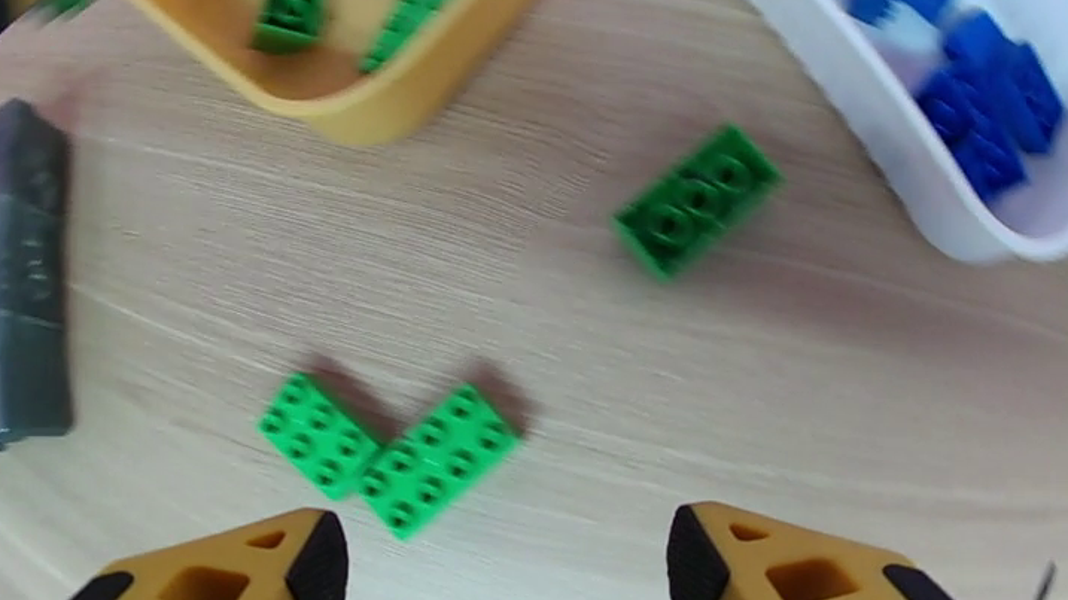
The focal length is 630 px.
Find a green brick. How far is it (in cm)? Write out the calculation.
Position in the image: (720, 182)
Endpoints: (671, 170), (723, 234)
Apparent size = sqrt((723 - 671)^2 + (234 - 170)^2) = 82 px
Actual size ≈ 3.2 cm
Depth = focal length * actual size / apparent size = 630 * 3.2 / 82 = 24.6 cm
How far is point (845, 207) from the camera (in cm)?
23.9
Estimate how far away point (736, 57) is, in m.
0.27
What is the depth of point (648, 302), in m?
0.25
